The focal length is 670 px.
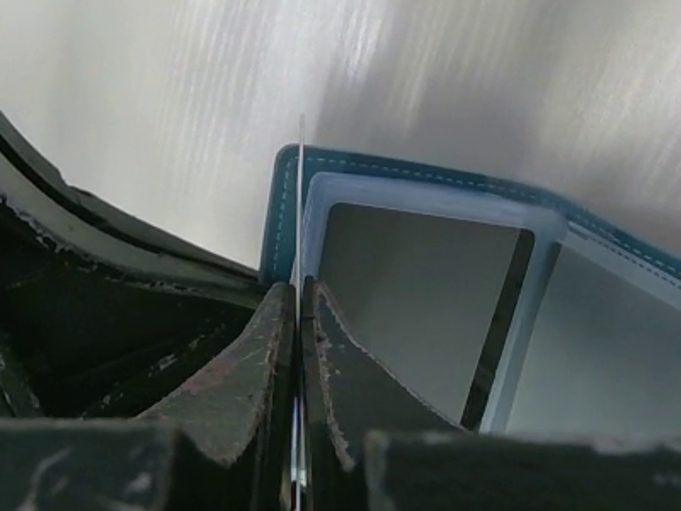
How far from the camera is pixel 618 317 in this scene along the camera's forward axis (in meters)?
0.15

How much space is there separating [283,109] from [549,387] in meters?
0.12

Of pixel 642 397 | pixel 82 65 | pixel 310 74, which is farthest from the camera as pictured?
pixel 82 65

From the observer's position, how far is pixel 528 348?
18.2cm

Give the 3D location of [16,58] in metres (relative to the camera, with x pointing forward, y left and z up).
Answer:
(0.306, 0.155, 0.094)

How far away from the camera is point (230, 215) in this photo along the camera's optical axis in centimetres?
25.0

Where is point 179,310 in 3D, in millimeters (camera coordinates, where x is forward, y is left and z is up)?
(166, 40, -14)

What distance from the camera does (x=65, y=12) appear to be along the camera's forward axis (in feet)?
0.92

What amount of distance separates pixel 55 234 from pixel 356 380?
0.245 ft

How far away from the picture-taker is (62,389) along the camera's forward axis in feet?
0.52

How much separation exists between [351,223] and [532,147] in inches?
2.12

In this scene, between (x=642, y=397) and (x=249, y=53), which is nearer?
(x=642, y=397)

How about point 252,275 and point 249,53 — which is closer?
point 252,275

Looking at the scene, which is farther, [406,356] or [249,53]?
[249,53]

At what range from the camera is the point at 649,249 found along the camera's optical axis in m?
0.15

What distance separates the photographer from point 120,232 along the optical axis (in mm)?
164

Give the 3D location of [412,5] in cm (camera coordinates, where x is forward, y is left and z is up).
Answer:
(19.2, -2.1, 7.3)

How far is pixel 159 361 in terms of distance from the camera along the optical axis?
0.17m

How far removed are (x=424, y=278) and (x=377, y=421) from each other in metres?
0.11

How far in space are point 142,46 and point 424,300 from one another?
15.6cm

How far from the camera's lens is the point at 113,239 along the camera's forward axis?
15.8 centimetres

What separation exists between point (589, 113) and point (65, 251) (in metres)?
0.13

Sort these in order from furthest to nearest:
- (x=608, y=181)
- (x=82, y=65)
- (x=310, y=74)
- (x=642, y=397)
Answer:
(x=82, y=65)
(x=310, y=74)
(x=608, y=181)
(x=642, y=397)
